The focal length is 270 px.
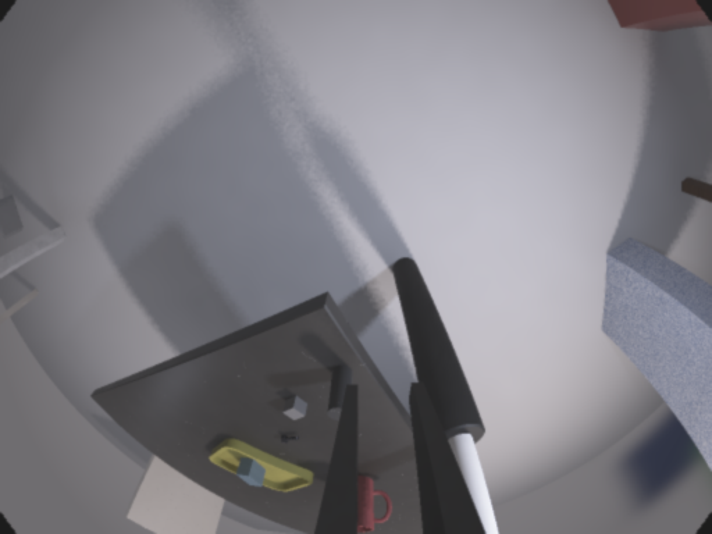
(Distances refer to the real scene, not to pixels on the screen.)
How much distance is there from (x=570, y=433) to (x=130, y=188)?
356.0 cm

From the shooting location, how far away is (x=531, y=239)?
86.9 centimetres

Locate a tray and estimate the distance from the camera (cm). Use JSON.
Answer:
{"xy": [271, 474], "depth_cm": 44.3}

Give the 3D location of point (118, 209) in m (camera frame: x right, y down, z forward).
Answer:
(-1.039, -0.253, 0.833)

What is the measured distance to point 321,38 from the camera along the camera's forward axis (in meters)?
0.614

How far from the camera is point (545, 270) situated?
91.9 centimetres

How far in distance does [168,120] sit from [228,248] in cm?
54.7

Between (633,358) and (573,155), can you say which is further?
(633,358)

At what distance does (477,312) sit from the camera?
99.9 cm

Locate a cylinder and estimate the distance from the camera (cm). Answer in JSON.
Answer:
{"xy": [338, 390], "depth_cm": 25.6}

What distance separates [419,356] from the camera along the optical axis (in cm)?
49.7

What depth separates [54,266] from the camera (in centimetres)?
96.1

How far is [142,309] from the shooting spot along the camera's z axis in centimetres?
104.2

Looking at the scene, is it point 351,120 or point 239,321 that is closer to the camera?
point 351,120

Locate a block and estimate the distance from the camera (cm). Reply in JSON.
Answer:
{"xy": [295, 408], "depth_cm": 30.0}

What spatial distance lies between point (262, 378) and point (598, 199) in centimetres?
131.1

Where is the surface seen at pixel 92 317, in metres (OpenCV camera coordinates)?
(-1.684, 0.324, 1.102)

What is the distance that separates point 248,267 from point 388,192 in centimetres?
56.5

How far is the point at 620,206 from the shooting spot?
2.562 ft

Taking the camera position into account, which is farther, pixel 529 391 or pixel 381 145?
pixel 529 391
